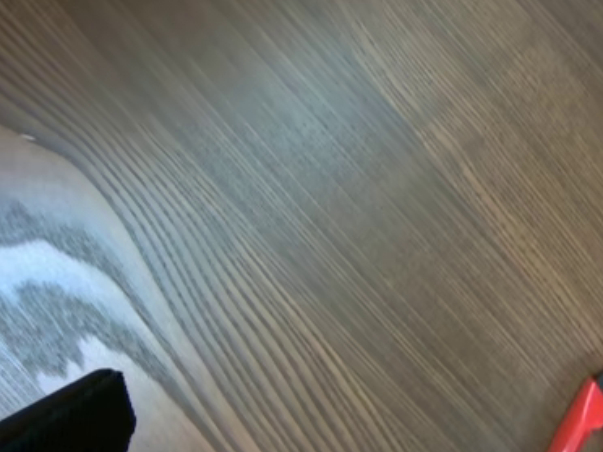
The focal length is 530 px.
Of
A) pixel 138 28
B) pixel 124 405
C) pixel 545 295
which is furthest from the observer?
pixel 138 28

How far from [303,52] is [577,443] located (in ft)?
0.930

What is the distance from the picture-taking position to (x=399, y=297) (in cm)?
31.4

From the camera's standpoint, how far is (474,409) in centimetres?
30.9

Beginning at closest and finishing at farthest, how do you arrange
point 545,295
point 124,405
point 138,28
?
point 124,405, point 545,295, point 138,28

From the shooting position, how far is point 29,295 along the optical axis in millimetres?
343

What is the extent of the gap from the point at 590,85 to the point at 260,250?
8.93 inches

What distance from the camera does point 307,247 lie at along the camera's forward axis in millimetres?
321

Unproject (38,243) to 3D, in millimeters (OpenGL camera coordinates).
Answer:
(-155, -10, -342)

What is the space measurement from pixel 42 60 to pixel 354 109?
19.1 centimetres

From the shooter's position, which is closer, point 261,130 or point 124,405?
point 124,405

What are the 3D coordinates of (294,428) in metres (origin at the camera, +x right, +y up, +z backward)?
(-0.003, -0.121, -0.323)

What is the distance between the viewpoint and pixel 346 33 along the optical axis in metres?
0.317

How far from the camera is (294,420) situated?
0.323 m

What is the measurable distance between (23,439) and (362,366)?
0.259 meters

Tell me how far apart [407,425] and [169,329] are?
0.154 meters

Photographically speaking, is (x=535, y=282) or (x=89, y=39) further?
(x=89, y=39)

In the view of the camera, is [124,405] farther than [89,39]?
No

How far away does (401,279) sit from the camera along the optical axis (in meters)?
0.314

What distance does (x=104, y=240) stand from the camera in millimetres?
337

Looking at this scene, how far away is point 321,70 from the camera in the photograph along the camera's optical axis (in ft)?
1.048

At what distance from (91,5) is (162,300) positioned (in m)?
0.184

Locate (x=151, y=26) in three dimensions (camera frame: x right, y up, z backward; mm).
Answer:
(-89, 121, -333)
